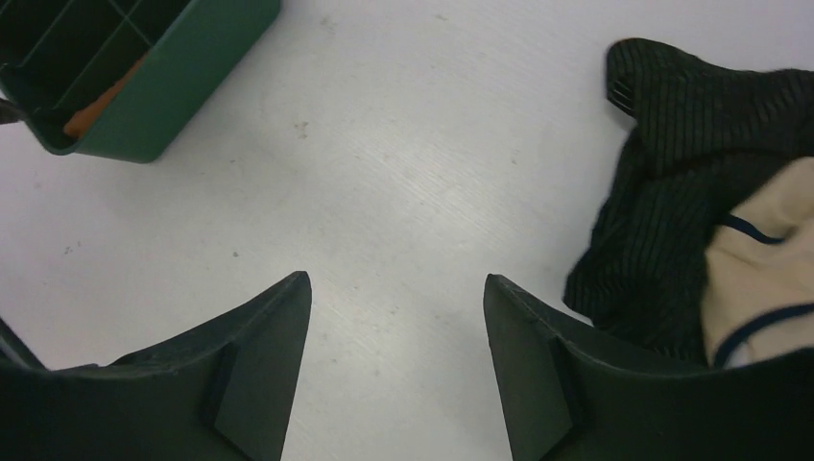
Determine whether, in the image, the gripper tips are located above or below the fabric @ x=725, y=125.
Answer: In the image, the gripper tips are below the fabric @ x=725, y=125.
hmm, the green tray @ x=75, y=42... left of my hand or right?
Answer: Left, that's it.
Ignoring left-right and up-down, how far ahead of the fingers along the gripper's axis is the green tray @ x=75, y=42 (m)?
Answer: I'd say 0.293 m.
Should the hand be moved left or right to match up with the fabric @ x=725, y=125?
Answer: Right, judging by the image.
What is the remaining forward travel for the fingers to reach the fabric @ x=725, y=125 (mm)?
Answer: 132 mm along the approach axis.
